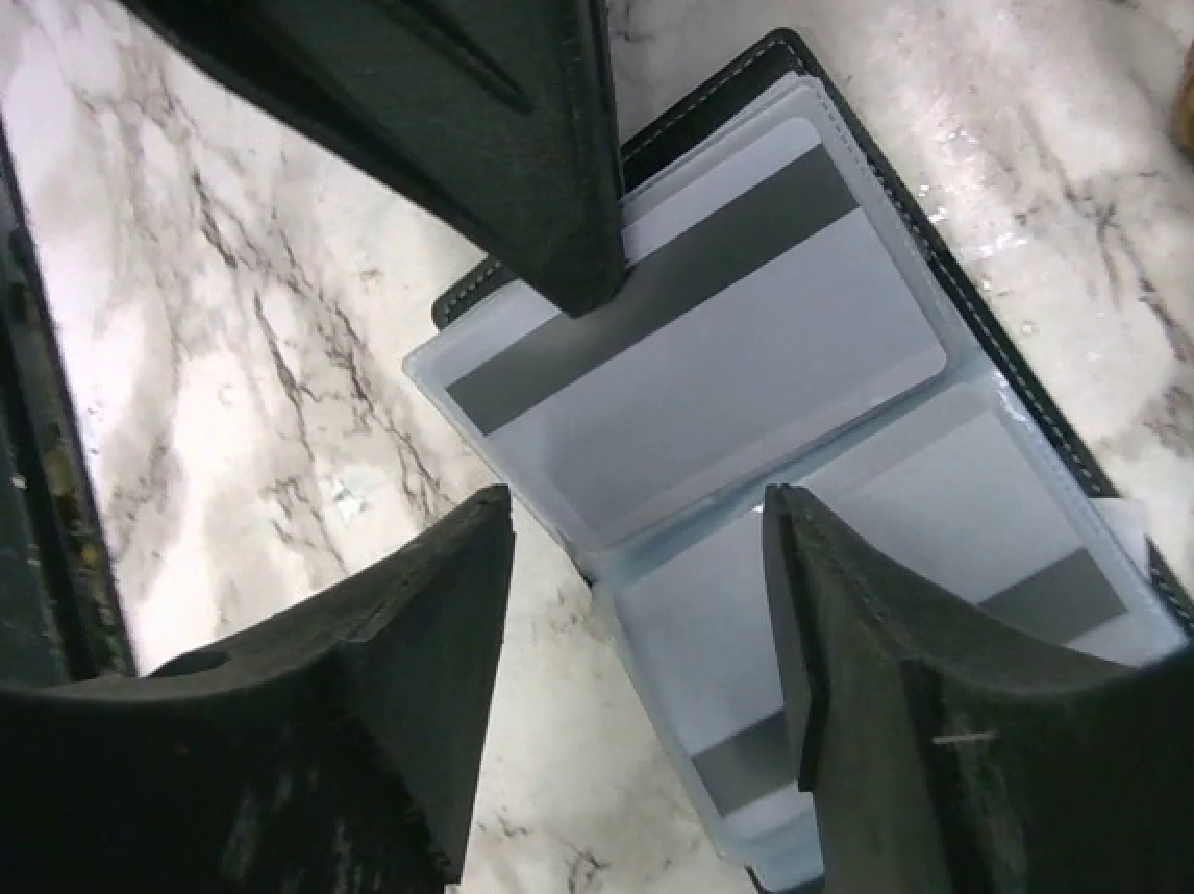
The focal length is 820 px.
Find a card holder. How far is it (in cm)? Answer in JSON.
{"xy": [799, 336], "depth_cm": 14.7}
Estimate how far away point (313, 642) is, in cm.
8.1
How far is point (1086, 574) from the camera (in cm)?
14.0
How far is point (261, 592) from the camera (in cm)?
21.9
